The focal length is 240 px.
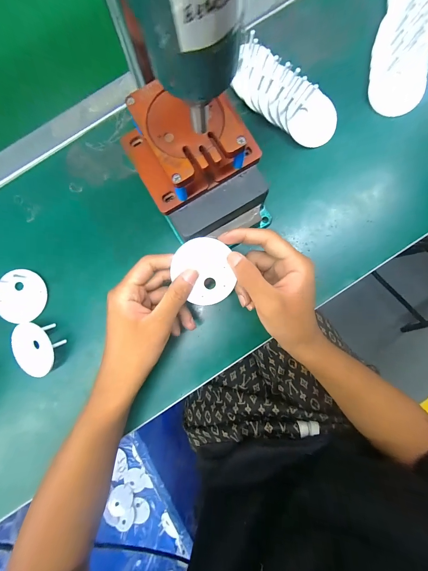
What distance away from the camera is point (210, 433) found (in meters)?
0.41

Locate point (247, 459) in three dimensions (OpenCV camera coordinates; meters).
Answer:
(0.045, 0.234, 0.328)

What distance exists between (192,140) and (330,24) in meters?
0.28

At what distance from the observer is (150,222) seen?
0.31 m

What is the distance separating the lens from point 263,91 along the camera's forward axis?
295 mm

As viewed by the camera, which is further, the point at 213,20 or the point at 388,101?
the point at 388,101

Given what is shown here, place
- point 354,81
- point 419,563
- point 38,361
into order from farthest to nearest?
1. point 354,81
2. point 38,361
3. point 419,563

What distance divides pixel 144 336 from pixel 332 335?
12.26 inches

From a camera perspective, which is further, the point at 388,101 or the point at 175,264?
the point at 388,101

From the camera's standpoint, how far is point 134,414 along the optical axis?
28.2 cm

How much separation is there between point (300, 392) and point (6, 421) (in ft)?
1.28

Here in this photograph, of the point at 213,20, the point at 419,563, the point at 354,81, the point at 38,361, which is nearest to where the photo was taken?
the point at 213,20

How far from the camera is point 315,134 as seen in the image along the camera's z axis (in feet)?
0.98

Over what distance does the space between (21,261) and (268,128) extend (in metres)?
0.36

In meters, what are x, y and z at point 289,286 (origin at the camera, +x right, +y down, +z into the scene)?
(0.068, 0.001, 0.218)

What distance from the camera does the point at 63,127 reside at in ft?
1.04

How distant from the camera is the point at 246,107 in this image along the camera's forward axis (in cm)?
30.5

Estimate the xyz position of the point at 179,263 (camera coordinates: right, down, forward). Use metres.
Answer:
(-0.033, -0.021, 0.231)

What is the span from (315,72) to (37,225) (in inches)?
16.00

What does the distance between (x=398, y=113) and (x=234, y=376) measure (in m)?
0.44

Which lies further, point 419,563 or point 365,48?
point 365,48

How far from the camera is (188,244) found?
229 mm

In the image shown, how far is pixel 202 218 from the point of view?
24.2cm
